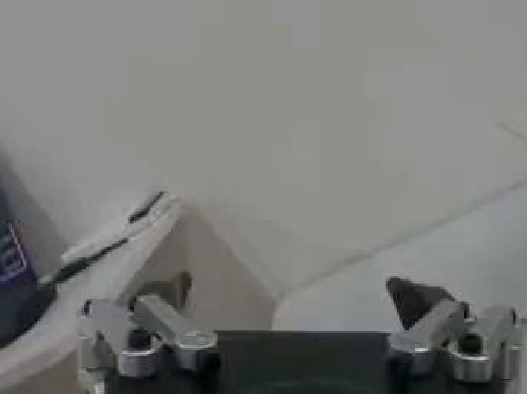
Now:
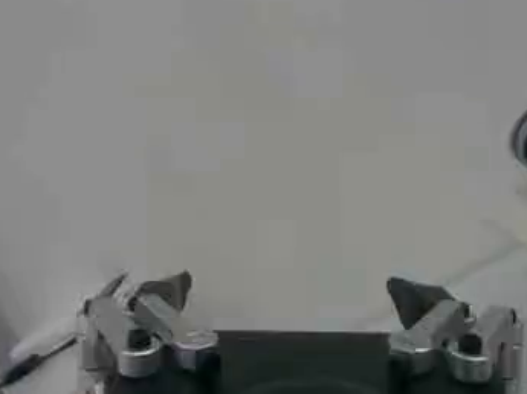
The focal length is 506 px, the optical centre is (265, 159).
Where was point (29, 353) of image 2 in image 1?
[78, 256]
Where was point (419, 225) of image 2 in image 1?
[445, 150]
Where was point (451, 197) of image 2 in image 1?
[479, 124]
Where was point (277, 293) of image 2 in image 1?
[305, 213]
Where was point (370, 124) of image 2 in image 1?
[401, 49]
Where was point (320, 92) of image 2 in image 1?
[352, 16]
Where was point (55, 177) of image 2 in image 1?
[99, 98]
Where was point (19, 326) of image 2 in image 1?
[68, 233]
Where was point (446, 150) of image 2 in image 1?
[477, 76]
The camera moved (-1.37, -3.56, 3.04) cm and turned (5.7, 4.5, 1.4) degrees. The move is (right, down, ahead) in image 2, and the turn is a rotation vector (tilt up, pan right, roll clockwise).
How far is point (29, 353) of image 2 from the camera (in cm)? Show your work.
Match in image 1: (78, 256)
Lens distortion: small
Without the rotation = (78, 256) rotated by (-5.7, -4.5, -1.4) degrees = (29, 319)
Shift in y = 319 - 353 = -34 px
Pixels from centre = 319 - 159 = 160 px
Depth = (focal length * move down - pixels from centre * move ahead) / shift = (506 * (-3.56) - 160 * 3.04) / (-34) = (-1801.36 - 486.4) / (-34) = -2287.76 / (-34) = 67.3 cm
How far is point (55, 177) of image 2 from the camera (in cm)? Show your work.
Match in image 1: (99, 98)
Lens distortion: small
Without the rotation = (99, 98) rotated by (-5.7, -4.5, -1.4) degrees = (54, 152)
Shift in y = 152 - 177 = -25 px
Pixels from centre = 152 - 159 = -7 px
Depth = (focal length * move down - pixels from centre * move ahead) / shift = (506 * (-3.56) - (-7) * 3.04) / (-25) = (-1801.36 - (-21.28)) / (-25) = -1780.08 / (-25) = 71.2 cm
